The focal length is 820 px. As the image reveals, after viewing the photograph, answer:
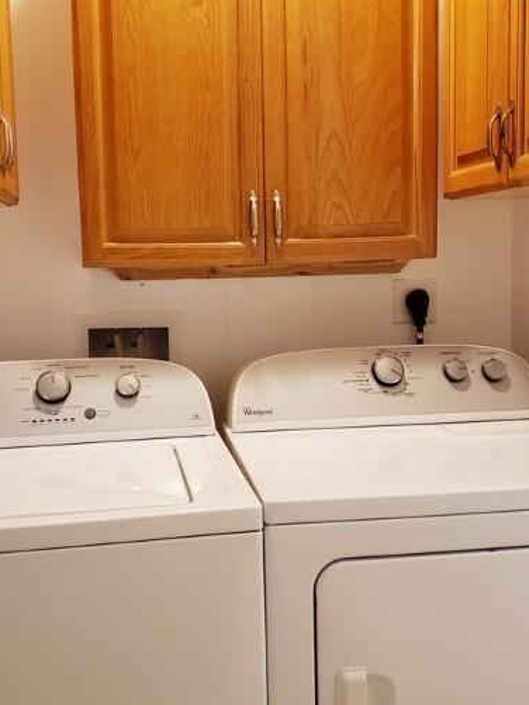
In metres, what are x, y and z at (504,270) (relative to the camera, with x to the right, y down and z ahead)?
(0.63, -0.21, 2.17)

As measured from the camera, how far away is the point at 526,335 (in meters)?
2.12

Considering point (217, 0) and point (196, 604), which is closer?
point (196, 604)

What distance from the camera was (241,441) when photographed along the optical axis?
1727 millimetres

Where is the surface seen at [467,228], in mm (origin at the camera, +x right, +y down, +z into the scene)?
(528, -322, 2140)

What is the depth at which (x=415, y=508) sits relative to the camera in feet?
4.31

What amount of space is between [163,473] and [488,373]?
86 centimetres

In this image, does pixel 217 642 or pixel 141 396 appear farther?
pixel 141 396

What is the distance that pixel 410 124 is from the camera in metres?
1.81

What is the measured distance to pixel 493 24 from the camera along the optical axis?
164cm

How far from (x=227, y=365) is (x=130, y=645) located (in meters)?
0.92

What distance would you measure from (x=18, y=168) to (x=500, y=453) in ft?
4.13

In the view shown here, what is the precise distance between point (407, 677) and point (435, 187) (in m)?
1.03

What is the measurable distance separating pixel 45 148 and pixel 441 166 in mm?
968

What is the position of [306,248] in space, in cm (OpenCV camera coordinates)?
(9, -23, 178)

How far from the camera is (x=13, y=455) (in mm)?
1653

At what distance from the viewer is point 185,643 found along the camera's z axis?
4.12ft

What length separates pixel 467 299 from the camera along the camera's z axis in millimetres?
2158

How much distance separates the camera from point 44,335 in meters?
1.97

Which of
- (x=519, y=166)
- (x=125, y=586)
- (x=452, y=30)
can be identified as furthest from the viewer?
(x=452, y=30)

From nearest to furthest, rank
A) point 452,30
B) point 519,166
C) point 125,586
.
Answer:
point 125,586 → point 519,166 → point 452,30

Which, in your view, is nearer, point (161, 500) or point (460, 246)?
point (161, 500)

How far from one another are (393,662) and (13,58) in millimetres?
1512
